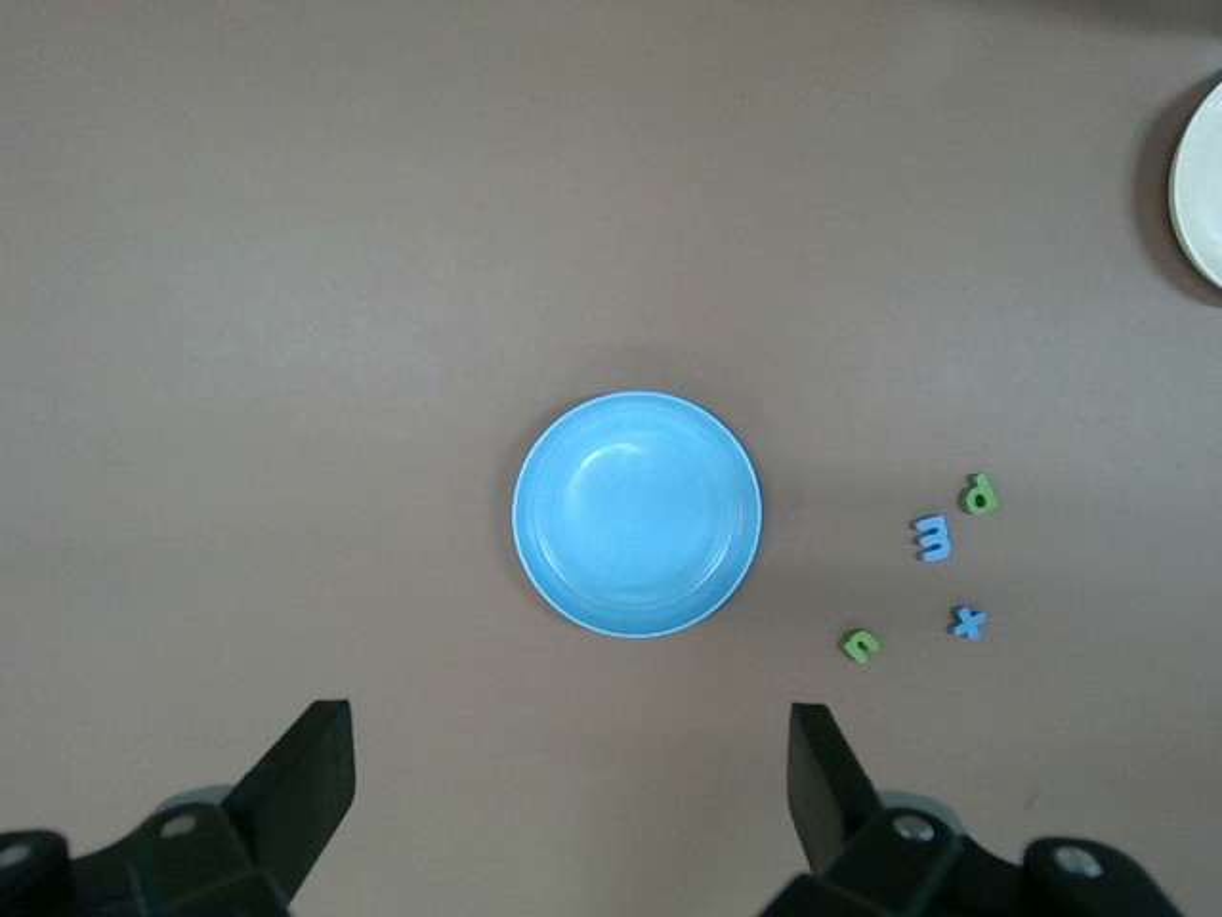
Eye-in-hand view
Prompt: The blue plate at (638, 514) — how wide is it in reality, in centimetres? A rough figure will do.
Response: about 20cm

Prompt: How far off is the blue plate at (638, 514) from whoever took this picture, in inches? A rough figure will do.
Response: about 24in

